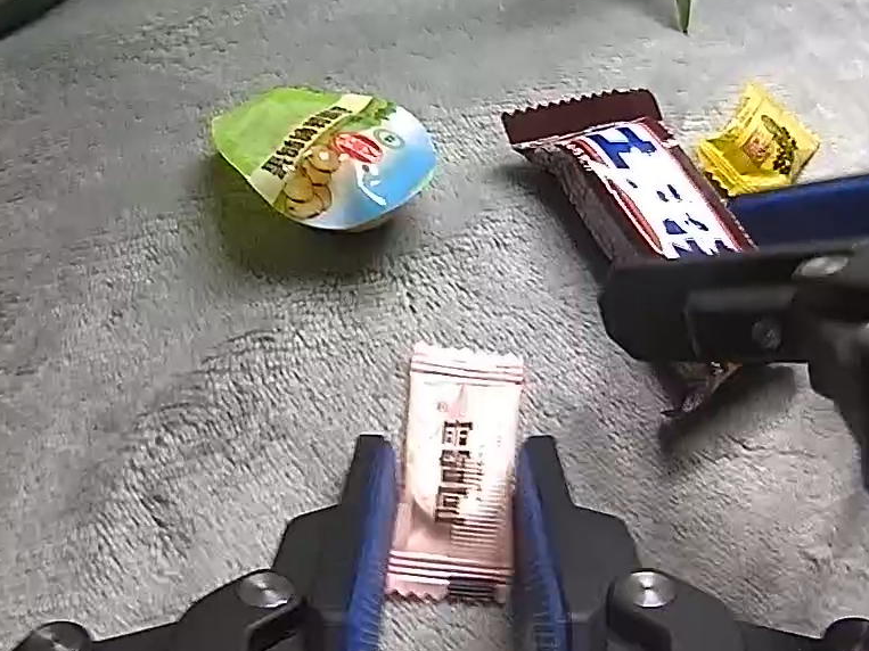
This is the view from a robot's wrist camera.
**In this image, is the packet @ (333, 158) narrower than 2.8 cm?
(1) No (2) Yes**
(1) No

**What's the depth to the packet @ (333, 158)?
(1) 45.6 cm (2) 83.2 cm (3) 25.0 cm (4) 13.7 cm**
(4) 13.7 cm

